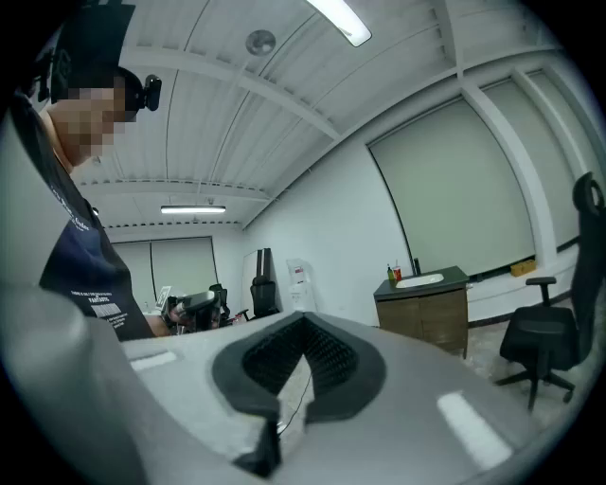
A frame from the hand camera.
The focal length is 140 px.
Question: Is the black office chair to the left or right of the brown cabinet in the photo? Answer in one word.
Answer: Right

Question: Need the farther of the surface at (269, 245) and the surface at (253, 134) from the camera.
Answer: surface at (269, 245)

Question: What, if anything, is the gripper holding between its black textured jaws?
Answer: The gripper isn't holding anything.

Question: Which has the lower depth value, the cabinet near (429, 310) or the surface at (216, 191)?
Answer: cabinet near (429, 310)

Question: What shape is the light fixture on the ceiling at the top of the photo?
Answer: It is a long, narrow rectangle.

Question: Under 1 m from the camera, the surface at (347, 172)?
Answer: No

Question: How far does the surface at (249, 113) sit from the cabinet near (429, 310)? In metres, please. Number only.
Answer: 2.64

